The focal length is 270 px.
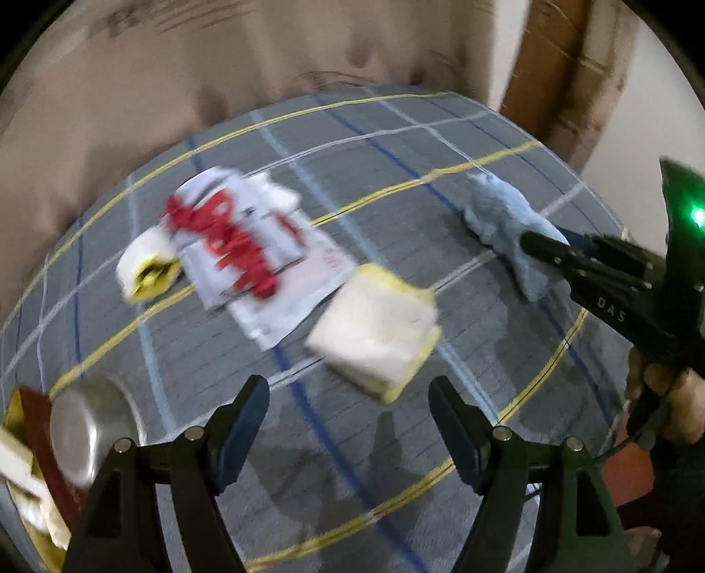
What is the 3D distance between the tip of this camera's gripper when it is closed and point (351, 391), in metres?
0.046

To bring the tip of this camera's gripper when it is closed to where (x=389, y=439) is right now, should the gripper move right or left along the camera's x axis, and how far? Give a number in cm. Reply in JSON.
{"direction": "right", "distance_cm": 2.7}

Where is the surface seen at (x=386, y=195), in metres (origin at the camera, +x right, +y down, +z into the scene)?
(0.038, -0.109, 0.253)

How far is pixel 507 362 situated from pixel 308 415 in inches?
5.91

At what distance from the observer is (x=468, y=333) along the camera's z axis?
0.189 m

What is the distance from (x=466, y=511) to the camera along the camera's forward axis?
0.422 feet

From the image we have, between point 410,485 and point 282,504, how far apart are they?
8.3 cm

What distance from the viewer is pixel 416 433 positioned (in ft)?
0.514

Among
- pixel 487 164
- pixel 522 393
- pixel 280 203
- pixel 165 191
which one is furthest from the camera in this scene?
pixel 487 164

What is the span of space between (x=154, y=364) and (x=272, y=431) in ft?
0.376

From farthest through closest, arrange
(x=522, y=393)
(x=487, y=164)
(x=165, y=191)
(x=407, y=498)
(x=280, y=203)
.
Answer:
(x=487, y=164) > (x=165, y=191) > (x=280, y=203) > (x=522, y=393) > (x=407, y=498)

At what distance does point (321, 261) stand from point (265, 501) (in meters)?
0.176

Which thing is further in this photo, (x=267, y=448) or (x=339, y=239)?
(x=339, y=239)

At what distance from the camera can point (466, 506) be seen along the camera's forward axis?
0.428 ft

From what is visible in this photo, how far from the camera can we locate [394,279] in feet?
0.598

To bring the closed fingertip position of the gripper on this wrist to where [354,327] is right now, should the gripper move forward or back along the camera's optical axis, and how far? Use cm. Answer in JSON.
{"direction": "forward", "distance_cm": 3.6}

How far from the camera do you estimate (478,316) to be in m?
0.194

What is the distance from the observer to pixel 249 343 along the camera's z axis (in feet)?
0.607

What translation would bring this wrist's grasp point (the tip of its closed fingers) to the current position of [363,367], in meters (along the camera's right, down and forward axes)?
(0.009, 0.002, 0.025)

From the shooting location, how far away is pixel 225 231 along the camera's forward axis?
0.585ft

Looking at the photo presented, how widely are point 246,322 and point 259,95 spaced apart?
359 millimetres

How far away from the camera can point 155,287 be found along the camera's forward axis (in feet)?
0.623

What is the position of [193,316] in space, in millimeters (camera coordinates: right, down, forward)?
(-125, 10, 194)

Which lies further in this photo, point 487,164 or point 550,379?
point 487,164

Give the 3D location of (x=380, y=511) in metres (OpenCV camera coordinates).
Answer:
(0.021, 0.130, 0.133)

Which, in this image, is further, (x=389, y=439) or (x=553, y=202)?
(x=553, y=202)
